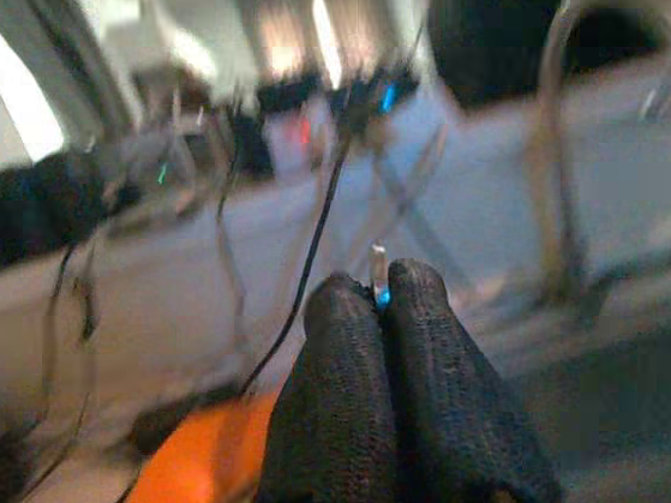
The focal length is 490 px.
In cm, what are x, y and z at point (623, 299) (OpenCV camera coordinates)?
(32.0, 5.4, 53.2)

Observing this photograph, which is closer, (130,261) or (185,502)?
(185,502)

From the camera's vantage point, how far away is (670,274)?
54.8 centimetres

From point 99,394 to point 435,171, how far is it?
0.453 m

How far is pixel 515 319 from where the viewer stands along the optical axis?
553 mm

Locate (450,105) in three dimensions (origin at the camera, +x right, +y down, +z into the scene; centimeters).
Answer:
(11.2, -14.2, 47.4)

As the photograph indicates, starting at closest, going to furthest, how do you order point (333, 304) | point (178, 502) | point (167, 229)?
point (333, 304), point (178, 502), point (167, 229)

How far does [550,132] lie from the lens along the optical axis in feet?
1.537

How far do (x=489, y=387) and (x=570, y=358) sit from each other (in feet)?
1.612

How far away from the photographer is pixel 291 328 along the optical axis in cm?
53.5

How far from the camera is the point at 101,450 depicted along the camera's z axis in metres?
0.546

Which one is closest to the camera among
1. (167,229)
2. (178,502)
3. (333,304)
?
(333,304)

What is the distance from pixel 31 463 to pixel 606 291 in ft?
2.256

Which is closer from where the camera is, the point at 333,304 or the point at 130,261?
the point at 333,304

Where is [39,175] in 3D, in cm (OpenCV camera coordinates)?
(-32.9, -8.4, 53.1)

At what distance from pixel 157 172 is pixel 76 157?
94 mm

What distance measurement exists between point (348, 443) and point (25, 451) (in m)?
0.634

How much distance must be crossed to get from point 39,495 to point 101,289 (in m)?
0.230

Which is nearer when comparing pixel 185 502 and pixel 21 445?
pixel 185 502

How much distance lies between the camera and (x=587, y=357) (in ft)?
1.619

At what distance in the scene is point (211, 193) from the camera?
1.624ft

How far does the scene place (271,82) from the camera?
51.8 centimetres

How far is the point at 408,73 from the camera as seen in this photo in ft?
1.609
